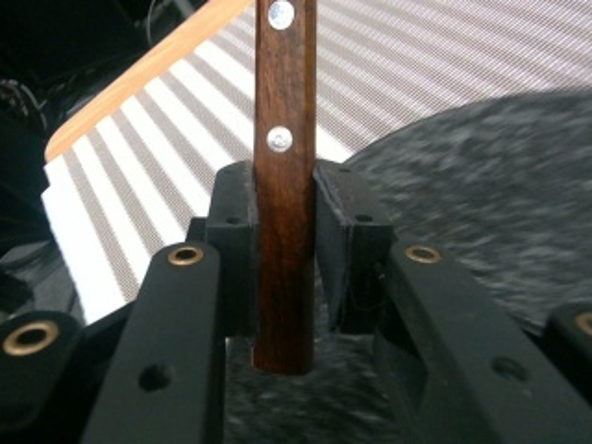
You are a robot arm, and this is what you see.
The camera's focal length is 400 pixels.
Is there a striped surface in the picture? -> Yes, there is a surface with white and grey-brown stripes.
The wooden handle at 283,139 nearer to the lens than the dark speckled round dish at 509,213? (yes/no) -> yes
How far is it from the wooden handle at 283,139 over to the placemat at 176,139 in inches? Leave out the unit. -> 6.6
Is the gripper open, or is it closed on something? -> It is closed on a piece of dark brown wood.
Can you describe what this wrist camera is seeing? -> Two black gripper jaws with brass-coloured rings are on either side of a dark brown wooden piece with silver rivets. Behind them is a dark, speckled surface with a curved edge, next to a striped white and grey-brown surface. A light wooden edge and a dark, cluttered area show at the upper left.
